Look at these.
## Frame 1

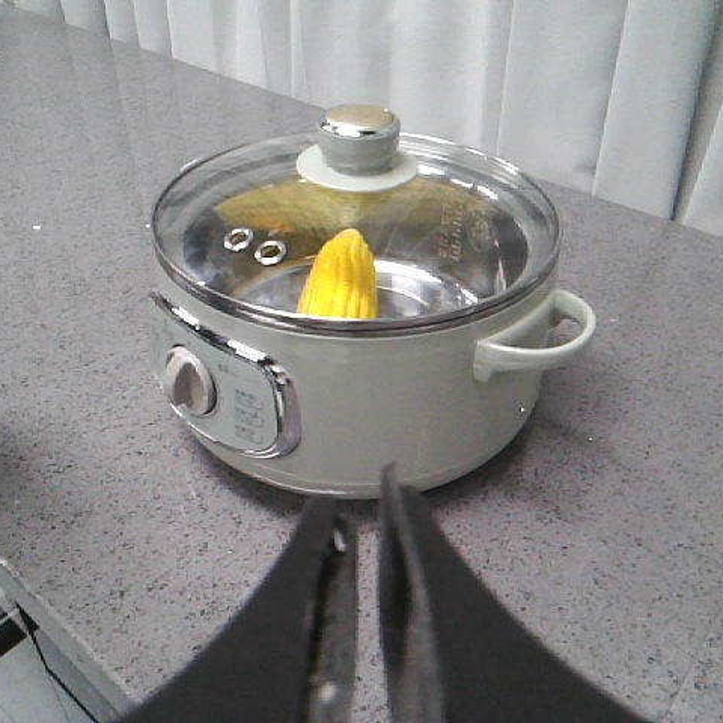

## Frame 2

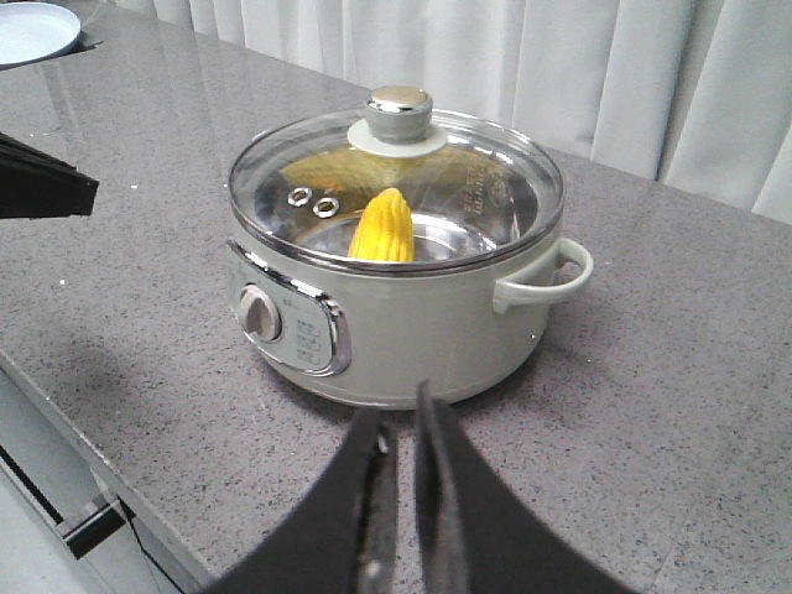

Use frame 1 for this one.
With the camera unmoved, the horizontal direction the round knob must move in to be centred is right.
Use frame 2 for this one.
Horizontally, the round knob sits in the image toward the left.
